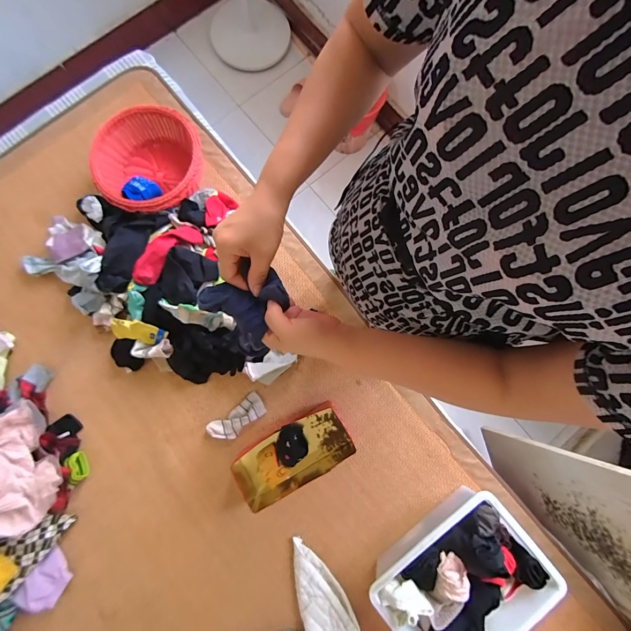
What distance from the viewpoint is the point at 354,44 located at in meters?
0.32

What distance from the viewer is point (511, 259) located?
7.60 inches

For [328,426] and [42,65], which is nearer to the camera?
[328,426]

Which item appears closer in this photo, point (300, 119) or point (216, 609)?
point (300, 119)

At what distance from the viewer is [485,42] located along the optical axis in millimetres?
168

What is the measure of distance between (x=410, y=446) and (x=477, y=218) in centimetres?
74.2

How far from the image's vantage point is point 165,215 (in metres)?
0.81

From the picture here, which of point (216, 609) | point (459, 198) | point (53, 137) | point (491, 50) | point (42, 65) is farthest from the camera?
point (42, 65)

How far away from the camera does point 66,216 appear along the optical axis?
33.95 inches

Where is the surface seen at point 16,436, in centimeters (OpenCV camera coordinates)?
(-71.7, 29.0, 73.7)

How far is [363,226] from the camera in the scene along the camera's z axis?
39.0 cm

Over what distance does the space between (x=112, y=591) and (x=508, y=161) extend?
112.6 centimetres

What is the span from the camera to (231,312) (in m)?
0.37

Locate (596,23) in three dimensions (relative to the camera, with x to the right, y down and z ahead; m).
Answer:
(0.130, -0.135, 0.142)

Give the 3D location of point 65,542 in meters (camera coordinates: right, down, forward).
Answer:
(-0.615, 0.558, 0.757)

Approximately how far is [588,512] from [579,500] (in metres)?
0.03

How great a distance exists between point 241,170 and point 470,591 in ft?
3.84

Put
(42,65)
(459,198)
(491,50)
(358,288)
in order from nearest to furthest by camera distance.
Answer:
1. (491,50)
2. (459,198)
3. (358,288)
4. (42,65)

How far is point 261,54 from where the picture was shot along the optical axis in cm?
140.3

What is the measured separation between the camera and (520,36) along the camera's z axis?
0.518 feet

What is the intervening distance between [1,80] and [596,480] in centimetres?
235.3

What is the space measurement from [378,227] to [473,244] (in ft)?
0.51

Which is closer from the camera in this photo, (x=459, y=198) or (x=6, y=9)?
(x=459, y=198)
